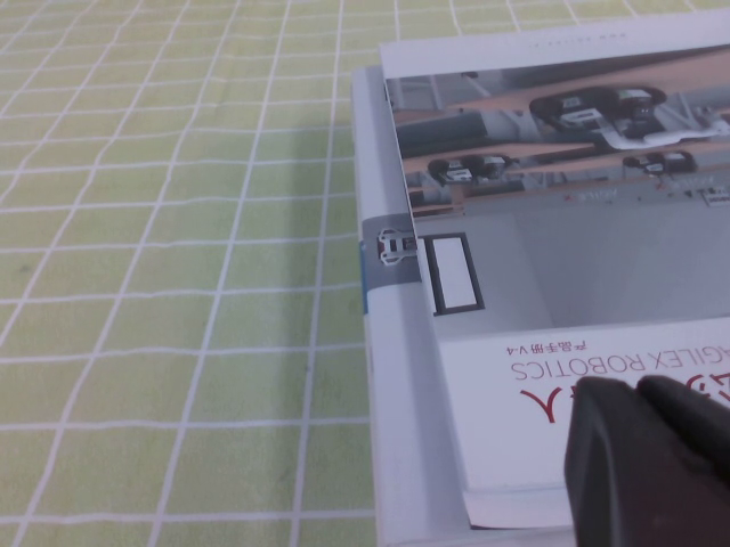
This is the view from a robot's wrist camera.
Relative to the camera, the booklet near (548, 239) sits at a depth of 26.8cm.
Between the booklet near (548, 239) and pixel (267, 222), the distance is 17.0cm.
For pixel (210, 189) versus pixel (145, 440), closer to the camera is pixel (145, 440).
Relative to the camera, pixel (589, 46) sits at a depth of 37.2cm.
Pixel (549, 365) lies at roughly 21.4cm from the camera.
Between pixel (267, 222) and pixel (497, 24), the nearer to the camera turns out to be pixel (267, 222).
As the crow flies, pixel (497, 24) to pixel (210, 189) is 28.3cm.
